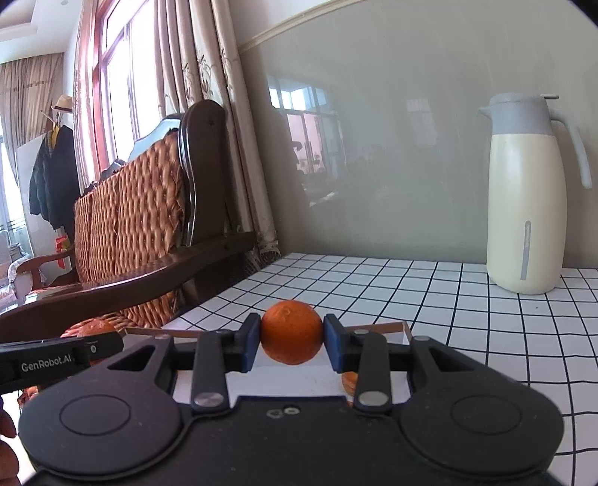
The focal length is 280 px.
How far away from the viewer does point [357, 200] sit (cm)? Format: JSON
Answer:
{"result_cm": 54.9}
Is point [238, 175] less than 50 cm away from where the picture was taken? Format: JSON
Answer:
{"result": false}
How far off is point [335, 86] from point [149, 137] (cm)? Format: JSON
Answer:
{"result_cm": 57.8}
